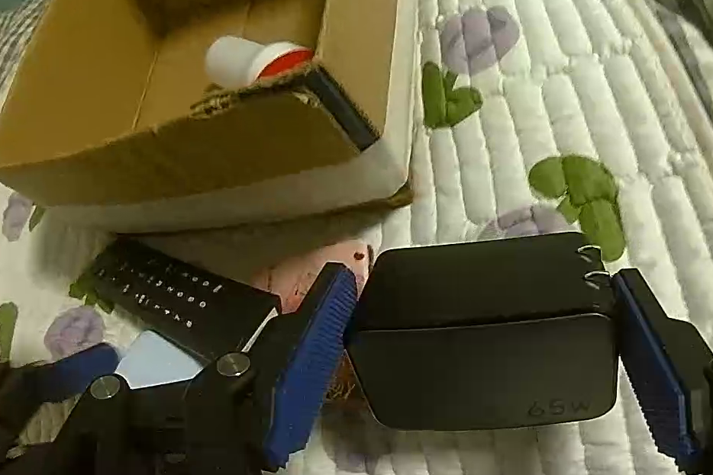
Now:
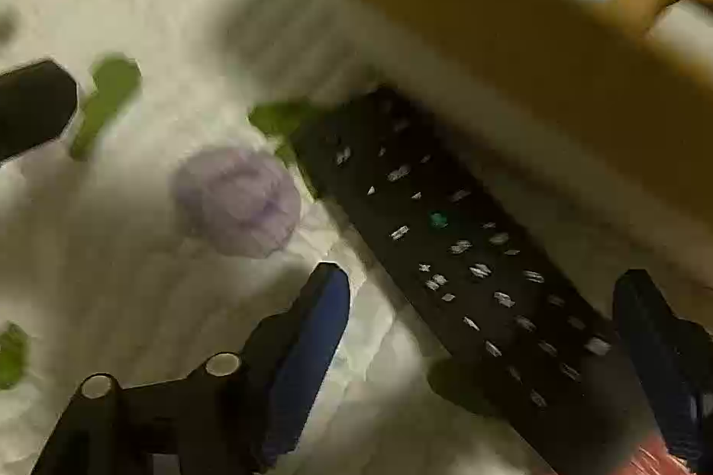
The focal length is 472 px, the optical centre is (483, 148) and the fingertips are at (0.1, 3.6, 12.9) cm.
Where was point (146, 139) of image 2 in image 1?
[29, 333]
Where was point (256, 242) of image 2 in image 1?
[89, 347]
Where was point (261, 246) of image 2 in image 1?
[91, 348]
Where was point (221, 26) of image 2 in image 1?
[39, 257]
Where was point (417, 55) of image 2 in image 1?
[107, 211]
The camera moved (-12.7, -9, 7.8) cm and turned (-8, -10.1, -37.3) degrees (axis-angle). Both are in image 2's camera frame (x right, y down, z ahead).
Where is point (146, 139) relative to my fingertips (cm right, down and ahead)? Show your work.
Same point in image 1: (29, 333)
Lens distortion: too large to triangulate
Depth by eye ≈ 14.2 cm
Right of the camera ≈ -12.5 cm
Down from the camera ≈ -0.3 cm
Offset = (right, down, depth) − fingertips = (-12.5, -0.3, 14.2) − (0.1, 3.6, 12.9) = (-12.6, -3.9, 1.3) cm
Between the fingers? no
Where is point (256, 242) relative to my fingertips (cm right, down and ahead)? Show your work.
Same point in image 1: (89, 347)
Lens distortion: too large to triangulate
Depth by eye ≈ 13.7 cm
Right of the camera ≈ -7.3 cm
Down from the camera ≈ 3.0 cm
Offset = (right, down, depth) − fingertips = (-7.3, 3.0, 13.7) − (0.1, 3.6, 12.9) = (-7.4, -0.6, 0.8) cm
Between the fingers? no
